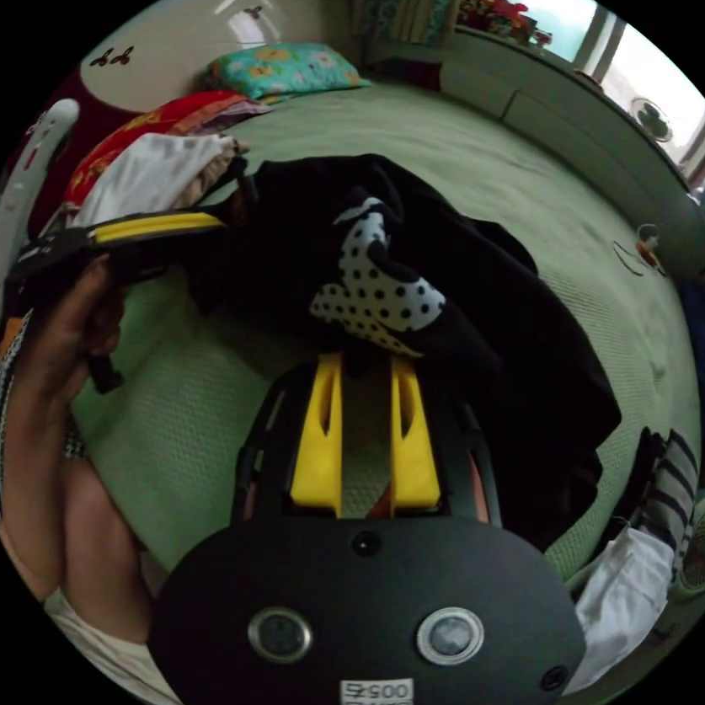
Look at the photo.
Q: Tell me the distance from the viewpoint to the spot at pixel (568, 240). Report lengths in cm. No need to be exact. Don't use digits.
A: thirty-two centimetres
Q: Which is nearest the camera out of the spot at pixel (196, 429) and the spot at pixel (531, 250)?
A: the spot at pixel (196, 429)
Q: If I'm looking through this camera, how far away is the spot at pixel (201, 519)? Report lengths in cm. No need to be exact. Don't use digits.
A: sixteen centimetres
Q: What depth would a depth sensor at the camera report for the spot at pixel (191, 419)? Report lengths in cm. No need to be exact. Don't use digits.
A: nineteen centimetres
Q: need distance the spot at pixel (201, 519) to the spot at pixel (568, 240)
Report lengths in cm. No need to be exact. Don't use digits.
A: sixty-nine centimetres
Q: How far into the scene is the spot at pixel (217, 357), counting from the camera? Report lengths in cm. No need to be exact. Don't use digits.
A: twenty-one centimetres
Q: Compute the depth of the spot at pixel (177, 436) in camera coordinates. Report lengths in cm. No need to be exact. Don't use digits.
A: eighteen centimetres
